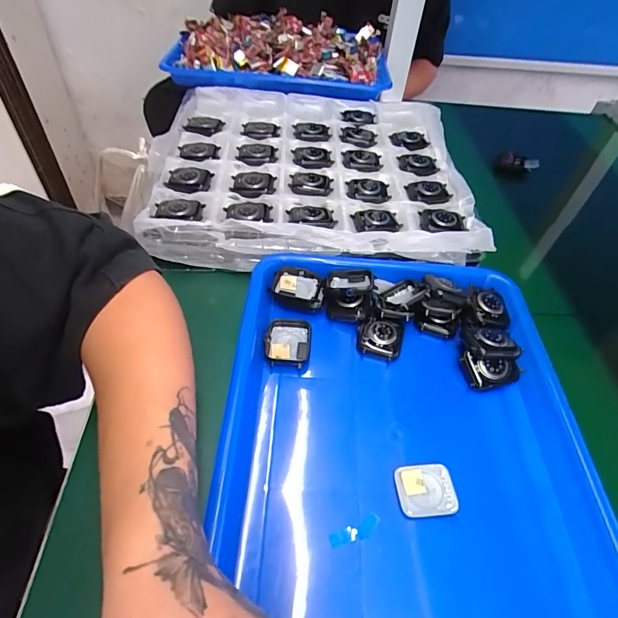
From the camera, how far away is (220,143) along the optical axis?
500 mm

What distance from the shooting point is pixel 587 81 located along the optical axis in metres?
1.18

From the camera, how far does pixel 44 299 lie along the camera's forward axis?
249mm

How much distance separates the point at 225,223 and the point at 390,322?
17.9 centimetres

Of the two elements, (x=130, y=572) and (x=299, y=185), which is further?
(x=299, y=185)

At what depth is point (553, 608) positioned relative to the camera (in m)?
0.24

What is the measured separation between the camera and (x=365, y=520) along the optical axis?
10.53 inches

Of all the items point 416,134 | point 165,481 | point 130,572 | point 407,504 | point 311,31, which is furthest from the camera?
point 311,31

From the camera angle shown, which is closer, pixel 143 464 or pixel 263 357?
pixel 143 464

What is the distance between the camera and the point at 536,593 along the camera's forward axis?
250 mm

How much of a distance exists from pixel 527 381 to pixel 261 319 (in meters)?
0.23

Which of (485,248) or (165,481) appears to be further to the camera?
(485,248)

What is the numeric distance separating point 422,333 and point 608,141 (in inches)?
25.15

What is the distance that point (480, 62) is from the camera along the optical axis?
1102 mm

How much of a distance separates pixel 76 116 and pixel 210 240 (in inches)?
49.28

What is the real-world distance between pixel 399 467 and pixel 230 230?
0.25 metres

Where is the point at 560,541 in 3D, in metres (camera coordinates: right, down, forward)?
(0.164, 0.151, 0.267)

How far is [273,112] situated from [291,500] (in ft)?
1.64

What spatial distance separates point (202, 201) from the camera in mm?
423

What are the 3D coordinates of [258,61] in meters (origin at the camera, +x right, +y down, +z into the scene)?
(-0.072, -0.353, 0.586)

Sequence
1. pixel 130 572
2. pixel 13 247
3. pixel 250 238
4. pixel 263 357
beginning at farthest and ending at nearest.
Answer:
pixel 250 238
pixel 263 357
pixel 13 247
pixel 130 572

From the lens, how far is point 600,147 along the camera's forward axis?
0.73 metres

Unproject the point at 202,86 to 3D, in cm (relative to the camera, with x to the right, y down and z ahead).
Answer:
(-15.1, -31.4, 57.9)
